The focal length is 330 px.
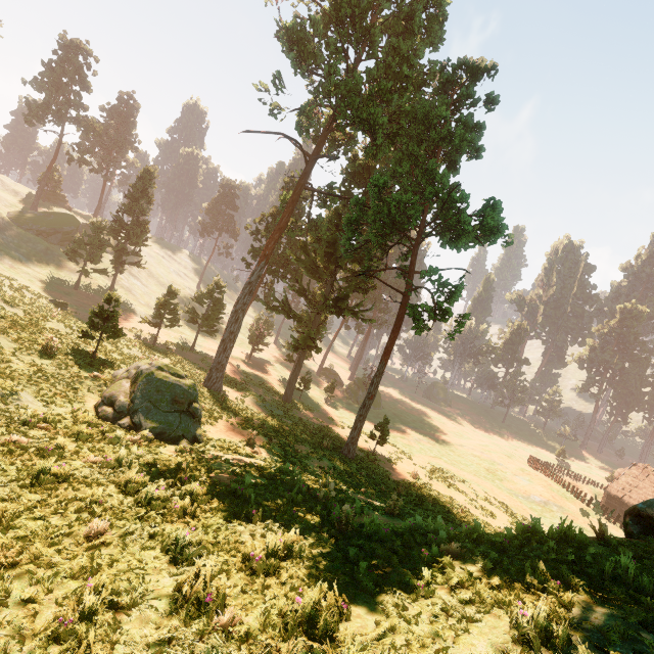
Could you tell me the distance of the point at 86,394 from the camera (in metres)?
13.4

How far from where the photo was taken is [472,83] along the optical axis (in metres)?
24.5

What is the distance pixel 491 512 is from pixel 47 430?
3013 centimetres

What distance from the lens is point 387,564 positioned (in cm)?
589

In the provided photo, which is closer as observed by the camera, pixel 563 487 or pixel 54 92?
pixel 563 487

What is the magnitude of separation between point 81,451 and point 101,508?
371cm

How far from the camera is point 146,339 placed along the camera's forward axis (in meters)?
33.3

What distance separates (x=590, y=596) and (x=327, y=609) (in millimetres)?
3787

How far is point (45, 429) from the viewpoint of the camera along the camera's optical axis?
9.15m

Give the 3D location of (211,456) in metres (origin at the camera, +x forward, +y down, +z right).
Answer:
(12.34, 4.88, -4.38)

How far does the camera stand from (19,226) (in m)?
41.3

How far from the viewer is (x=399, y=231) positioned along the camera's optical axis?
23312 mm

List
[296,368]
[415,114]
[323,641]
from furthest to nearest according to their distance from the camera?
[296,368] > [415,114] > [323,641]

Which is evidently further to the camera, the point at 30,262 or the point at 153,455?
the point at 30,262

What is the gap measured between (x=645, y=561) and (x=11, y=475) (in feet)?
38.0

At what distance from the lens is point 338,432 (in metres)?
32.6

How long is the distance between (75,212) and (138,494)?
77520 millimetres

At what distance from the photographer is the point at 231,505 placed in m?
7.95

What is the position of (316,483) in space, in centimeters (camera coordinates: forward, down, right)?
(1320, 633, -43)

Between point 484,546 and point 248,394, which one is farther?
point 248,394

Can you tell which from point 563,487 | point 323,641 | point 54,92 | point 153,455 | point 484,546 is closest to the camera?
point 323,641

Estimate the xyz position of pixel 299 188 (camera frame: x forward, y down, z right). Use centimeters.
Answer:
(2669, -1130, -221)

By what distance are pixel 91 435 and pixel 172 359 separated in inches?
818
